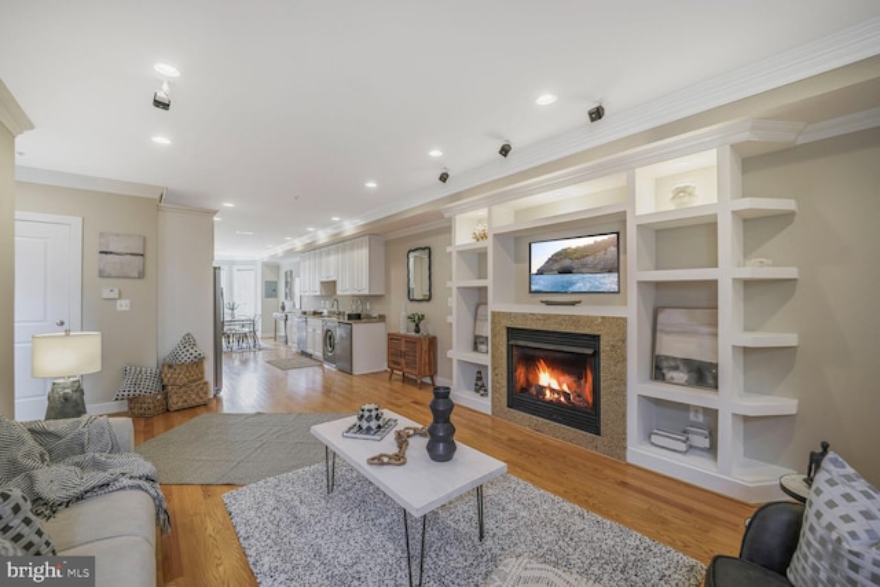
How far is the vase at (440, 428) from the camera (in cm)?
190.6
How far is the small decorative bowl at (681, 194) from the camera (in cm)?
272.3
